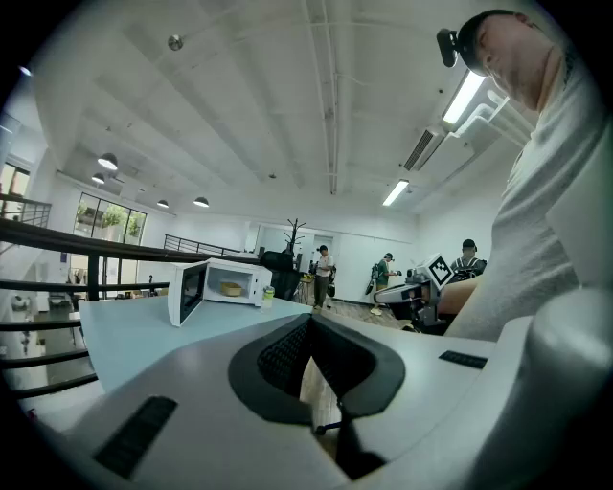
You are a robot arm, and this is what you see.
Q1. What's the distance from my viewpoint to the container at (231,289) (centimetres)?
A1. ~86.1 cm

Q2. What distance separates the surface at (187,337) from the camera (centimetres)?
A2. ~39.1 cm

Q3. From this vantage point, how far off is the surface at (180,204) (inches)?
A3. ~202.6 in

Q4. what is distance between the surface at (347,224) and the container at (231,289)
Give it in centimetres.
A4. ~419.0 cm

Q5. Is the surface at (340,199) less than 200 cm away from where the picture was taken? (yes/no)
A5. no

